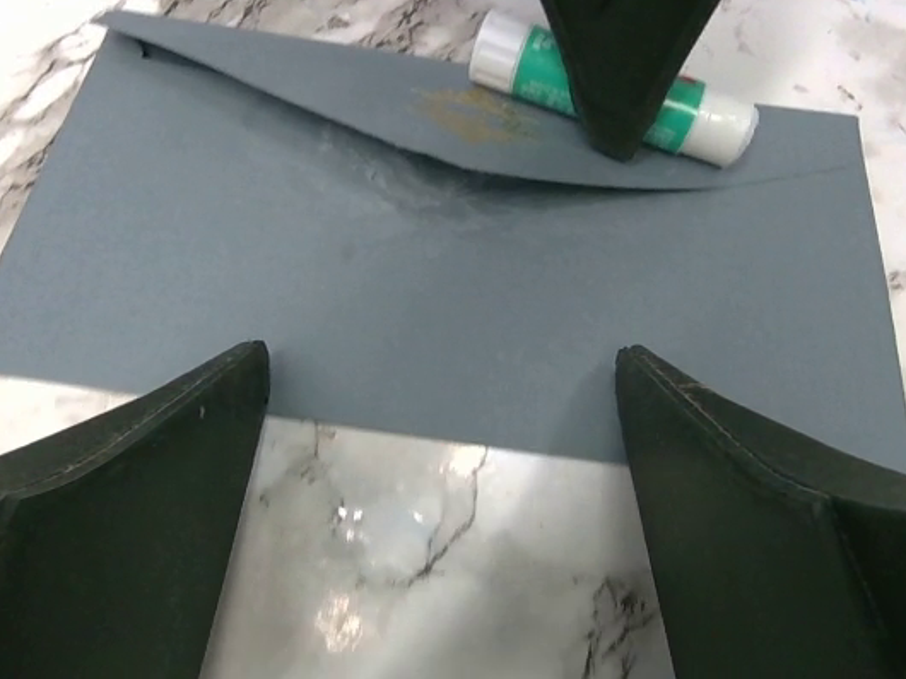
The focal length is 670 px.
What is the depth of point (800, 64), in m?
0.204
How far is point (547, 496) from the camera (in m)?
0.142
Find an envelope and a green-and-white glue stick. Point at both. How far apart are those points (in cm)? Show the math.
Envelope: pixel (443, 267), depth ≈ 16.7 cm
Green-and-white glue stick: pixel (701, 123), depth ≈ 16.9 cm
Gap across the image ≈ 7.5 cm
Depth gap = 16.9 - 16.7 = 0.2 cm
Distance = √(gap across the image² + depth gap²) = √(7.5² + 0.2²) = 7.5 cm
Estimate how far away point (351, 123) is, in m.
0.183
